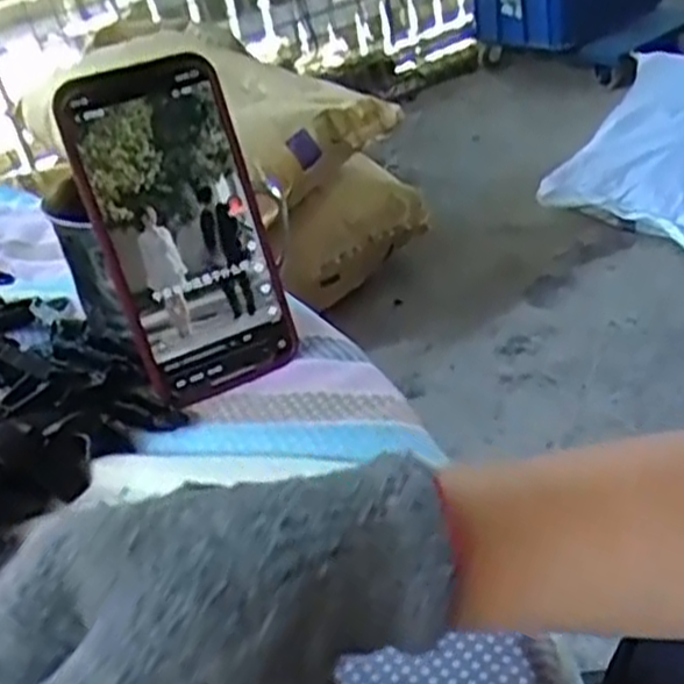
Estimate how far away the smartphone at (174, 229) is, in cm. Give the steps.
Edges: (126, 65), (234, 387)
Real span parallel to the image plane ≈ 16.4 cm
Span in the image = √((234 − 126)² + (387 − 65)²) = 340 px
Focal length ≈ 900 px
Distance from the camera = focal length × real span ÷ span in the image = 900 × 16.4 ÷ 340 = 43.4 cm
